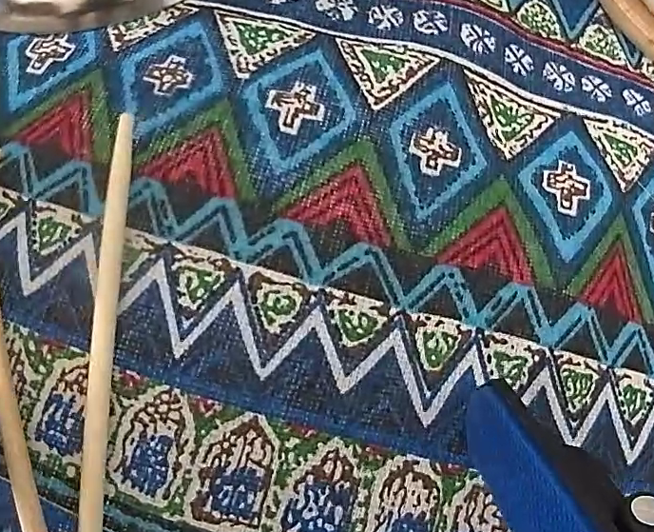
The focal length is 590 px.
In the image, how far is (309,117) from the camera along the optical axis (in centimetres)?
14.3

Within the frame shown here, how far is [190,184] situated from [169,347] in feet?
0.128

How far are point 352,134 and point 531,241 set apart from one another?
0.052m

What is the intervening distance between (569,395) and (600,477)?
0.046 meters

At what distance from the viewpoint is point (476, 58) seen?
158 mm

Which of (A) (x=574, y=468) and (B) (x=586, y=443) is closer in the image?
(A) (x=574, y=468)

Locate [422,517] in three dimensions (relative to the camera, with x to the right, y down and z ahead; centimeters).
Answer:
(2.1, 5.2, 11.3)

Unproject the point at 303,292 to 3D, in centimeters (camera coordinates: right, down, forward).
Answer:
(-0.5, 0.6, 12.7)

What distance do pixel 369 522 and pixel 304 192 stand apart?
0.075 metres

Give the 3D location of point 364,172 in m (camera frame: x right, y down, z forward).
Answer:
(0.009, -0.022, 0.140)

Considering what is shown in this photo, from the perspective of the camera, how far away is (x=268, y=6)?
157mm

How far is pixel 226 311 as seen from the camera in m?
0.123

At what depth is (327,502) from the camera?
11.3 centimetres

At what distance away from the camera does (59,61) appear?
0.461ft

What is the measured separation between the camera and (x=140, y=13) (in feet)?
0.488

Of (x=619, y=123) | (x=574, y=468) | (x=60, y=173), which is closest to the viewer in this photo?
(x=574, y=468)

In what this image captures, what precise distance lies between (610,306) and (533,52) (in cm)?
8.1

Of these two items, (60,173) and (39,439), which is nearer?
(39,439)

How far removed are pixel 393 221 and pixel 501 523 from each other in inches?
2.90

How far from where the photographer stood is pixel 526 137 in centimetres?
15.3

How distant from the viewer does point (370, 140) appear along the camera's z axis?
0.143m

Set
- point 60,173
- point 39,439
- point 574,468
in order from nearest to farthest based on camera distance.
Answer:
point 574,468 < point 39,439 < point 60,173
